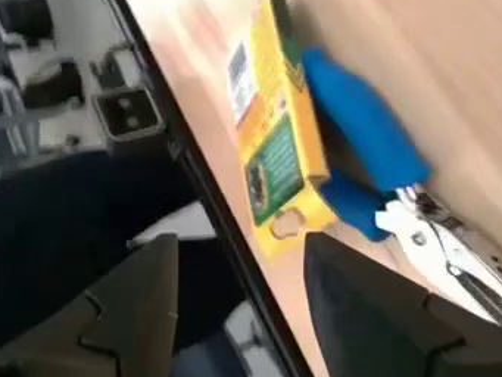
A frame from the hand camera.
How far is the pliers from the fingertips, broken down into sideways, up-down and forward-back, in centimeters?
The three-part move needed to put the fingertips on the pliers is 8.2 cm right, 3.4 cm down and 4.3 cm forward.
